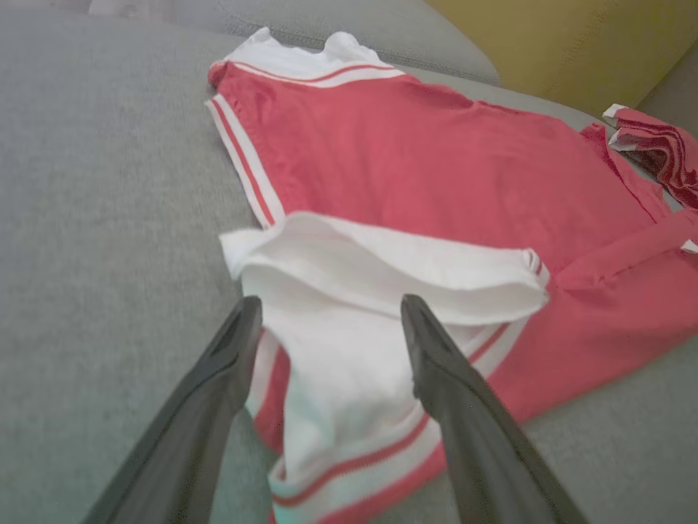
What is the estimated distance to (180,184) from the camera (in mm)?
166

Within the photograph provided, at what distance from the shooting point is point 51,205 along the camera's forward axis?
137 millimetres

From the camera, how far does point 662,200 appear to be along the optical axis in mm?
356

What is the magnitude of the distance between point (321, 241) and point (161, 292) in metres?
0.064

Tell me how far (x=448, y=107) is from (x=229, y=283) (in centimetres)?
24.6

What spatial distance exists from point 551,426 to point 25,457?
19.8 centimetres

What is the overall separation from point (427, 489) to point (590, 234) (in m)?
0.222

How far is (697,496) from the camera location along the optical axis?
0.172 meters

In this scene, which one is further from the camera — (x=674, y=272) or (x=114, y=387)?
(x=674, y=272)

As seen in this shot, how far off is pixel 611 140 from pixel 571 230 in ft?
0.889

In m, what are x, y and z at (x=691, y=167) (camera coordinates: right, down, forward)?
(0.374, -0.104, 0.398)

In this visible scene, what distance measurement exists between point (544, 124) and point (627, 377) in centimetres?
26.0

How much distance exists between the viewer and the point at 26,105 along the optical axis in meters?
0.168

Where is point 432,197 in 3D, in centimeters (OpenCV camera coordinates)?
(5.0, -3.9, 21.9)

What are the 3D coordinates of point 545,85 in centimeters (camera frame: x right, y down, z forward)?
(37.2, -33.5, 69.9)

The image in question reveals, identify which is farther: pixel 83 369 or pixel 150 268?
pixel 150 268

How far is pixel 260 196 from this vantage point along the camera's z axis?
0.170 metres

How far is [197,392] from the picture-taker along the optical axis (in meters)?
0.069

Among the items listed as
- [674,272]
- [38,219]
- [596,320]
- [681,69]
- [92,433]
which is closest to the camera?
[92,433]

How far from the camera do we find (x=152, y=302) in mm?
128

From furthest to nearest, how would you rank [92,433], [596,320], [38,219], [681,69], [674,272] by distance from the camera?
[681,69] > [674,272] > [596,320] > [38,219] > [92,433]

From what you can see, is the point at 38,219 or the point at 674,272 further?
the point at 674,272

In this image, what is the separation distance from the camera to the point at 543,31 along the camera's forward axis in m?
0.675
